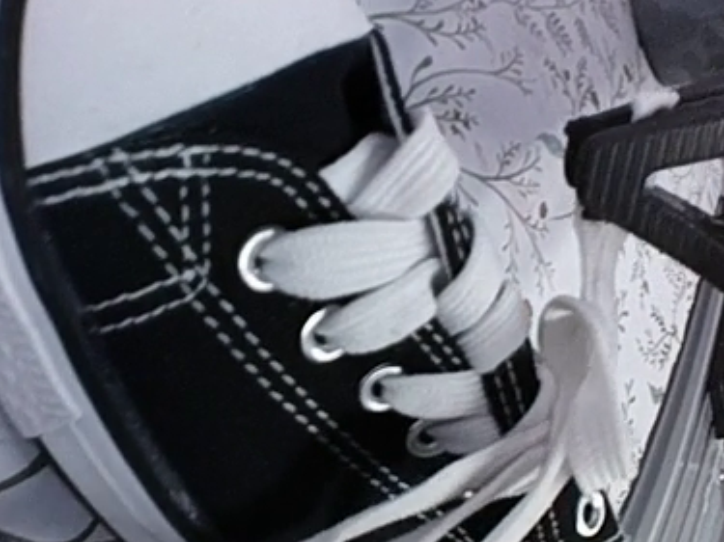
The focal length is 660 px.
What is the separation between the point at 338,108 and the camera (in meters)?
0.099

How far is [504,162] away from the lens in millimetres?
227

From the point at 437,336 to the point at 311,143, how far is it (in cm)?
3.8

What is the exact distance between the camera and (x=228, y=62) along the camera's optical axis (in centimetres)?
8.6

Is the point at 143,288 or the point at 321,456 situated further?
the point at 321,456

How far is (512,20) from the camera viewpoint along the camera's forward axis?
0.842 feet

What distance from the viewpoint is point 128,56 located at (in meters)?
0.078

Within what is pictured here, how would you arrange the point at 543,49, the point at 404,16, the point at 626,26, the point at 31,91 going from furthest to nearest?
the point at 626,26 → the point at 543,49 → the point at 404,16 → the point at 31,91

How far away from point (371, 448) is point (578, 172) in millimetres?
72

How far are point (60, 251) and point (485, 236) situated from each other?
6.7 centimetres

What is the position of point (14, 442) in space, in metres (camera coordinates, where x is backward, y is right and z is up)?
(-0.094, -0.056, -0.028)

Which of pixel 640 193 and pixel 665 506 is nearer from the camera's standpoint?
pixel 640 193

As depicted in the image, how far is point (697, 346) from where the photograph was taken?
400 millimetres

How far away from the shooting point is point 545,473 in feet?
0.362

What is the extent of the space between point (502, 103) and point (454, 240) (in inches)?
5.70

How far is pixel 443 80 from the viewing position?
0.205 metres

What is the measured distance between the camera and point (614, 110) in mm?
136

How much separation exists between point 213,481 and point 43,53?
0.064 meters

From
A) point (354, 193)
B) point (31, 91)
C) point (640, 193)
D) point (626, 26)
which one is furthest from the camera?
point (626, 26)

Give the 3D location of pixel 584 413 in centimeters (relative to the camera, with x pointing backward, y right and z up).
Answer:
(-11.3, 4.0, -2.5)

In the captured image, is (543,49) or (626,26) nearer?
(543,49)

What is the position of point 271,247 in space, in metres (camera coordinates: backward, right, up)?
(-0.091, -0.013, 0.003)

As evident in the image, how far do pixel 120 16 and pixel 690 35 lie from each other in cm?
42.2
